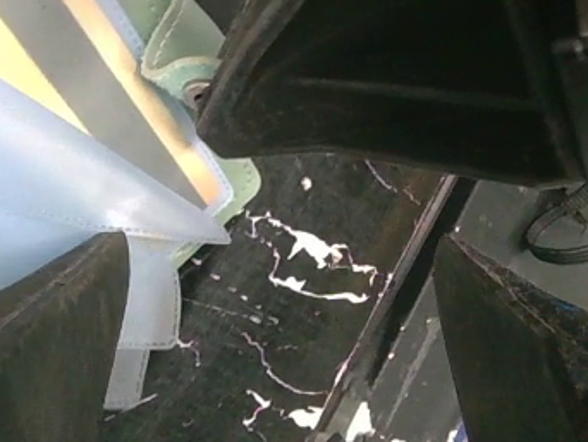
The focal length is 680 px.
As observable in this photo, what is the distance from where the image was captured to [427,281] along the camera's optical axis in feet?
0.838

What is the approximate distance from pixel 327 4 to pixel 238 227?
9.7cm

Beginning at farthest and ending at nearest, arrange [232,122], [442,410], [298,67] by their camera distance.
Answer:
[442,410] → [232,122] → [298,67]

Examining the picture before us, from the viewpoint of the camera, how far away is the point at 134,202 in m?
0.155

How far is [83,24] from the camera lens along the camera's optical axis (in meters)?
0.144

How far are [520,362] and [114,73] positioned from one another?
0.105m

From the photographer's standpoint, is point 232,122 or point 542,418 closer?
point 542,418

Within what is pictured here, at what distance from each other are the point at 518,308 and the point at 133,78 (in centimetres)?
9.9

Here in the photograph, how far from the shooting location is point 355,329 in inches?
9.04

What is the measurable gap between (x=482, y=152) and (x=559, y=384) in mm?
49

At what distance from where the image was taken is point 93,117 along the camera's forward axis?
0.148 m

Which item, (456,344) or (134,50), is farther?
(134,50)

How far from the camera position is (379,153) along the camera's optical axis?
0.436 ft

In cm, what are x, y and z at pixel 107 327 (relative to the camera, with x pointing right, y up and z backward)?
(-3.6, -2.0, -13.1)

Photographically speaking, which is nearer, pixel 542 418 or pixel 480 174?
pixel 542 418

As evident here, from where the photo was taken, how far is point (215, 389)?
0.198 m

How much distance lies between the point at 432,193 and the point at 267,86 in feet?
0.420

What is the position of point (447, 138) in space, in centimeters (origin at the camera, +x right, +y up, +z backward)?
(2.8, 1.5, -12.3)

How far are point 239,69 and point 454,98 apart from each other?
0.040m

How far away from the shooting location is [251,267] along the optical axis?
0.197 meters

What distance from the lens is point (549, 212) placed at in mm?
291

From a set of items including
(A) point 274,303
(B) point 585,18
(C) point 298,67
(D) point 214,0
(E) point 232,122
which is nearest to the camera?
(B) point 585,18

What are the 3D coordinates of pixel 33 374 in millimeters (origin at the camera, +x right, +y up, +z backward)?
(-36, -21, -94)
